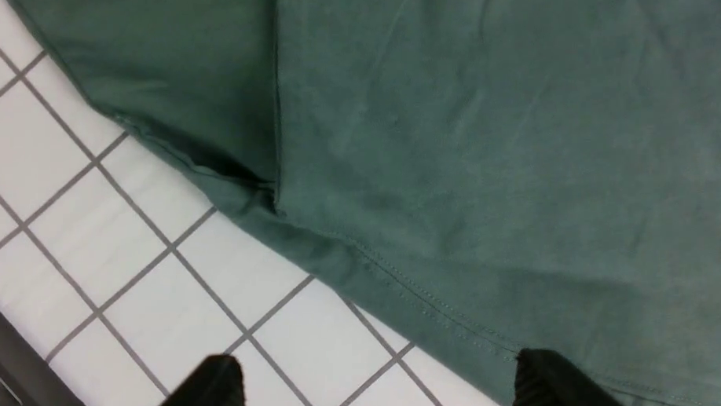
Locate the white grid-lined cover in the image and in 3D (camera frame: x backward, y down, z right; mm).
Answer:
[72, 236], at (-301, 14, -122)

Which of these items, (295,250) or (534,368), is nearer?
(534,368)

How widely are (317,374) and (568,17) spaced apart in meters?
0.176

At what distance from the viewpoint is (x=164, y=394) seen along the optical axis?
0.974 ft

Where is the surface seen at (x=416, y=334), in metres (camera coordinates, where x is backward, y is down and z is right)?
(-0.287, 0.054, 0.023)

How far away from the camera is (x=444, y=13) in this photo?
0.953 ft

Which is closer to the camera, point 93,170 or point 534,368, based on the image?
point 534,368

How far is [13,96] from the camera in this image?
304mm

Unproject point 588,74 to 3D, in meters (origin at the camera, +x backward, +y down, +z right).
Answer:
(-0.286, -0.051, 0.091)

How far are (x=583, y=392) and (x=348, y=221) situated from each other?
0.193 m

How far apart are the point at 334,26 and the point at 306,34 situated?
0.039 ft

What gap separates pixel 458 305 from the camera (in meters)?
0.286

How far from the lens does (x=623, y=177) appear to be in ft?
0.933

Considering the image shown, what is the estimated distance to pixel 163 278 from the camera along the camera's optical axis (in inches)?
11.74

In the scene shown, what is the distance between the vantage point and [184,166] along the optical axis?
0.290m

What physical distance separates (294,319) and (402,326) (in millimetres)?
45

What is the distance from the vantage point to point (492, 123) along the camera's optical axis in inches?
11.34
